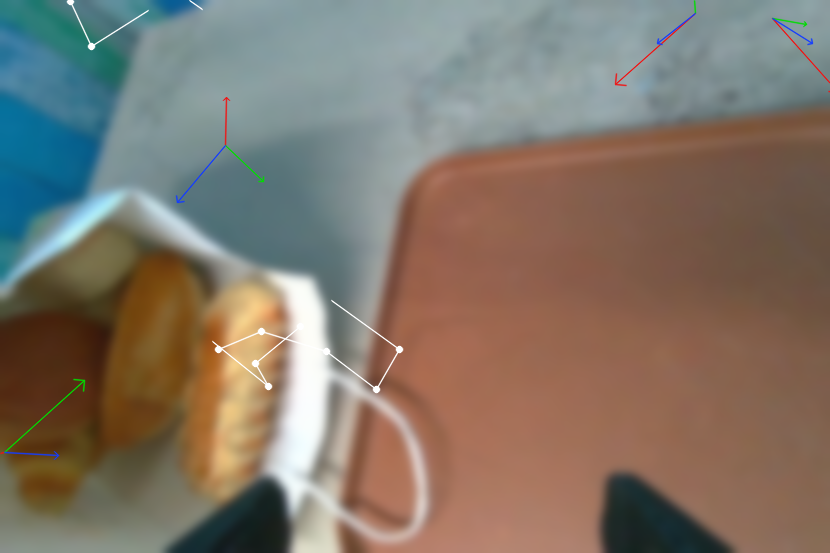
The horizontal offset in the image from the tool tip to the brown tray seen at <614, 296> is 9.0 centimeters right.
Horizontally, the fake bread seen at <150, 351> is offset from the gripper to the left.
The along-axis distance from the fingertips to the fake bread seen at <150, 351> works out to 24.4 centimeters.
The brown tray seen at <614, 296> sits 28.3 centimeters from the camera.
